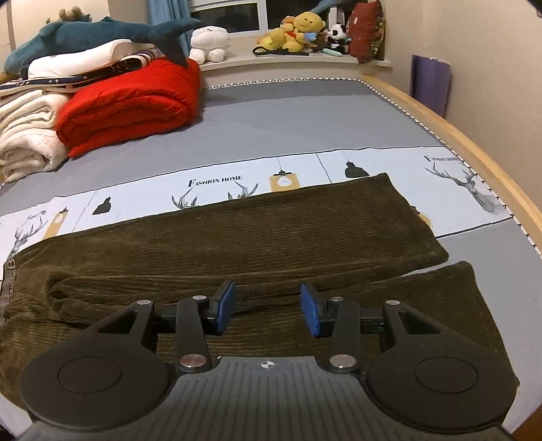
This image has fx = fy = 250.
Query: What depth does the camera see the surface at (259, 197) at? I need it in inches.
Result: around 20.1 inches
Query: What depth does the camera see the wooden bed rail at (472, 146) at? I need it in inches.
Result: around 22.2 inches
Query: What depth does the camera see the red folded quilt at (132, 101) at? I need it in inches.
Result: around 27.6 inches
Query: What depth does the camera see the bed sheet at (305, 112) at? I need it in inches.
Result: around 33.7 inches
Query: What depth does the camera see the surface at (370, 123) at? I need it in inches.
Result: around 30.1 inches
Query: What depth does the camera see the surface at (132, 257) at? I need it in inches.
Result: around 16.8 inches
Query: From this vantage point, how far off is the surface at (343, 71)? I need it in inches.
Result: around 46.1 inches
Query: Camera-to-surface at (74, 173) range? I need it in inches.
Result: around 28.7 inches
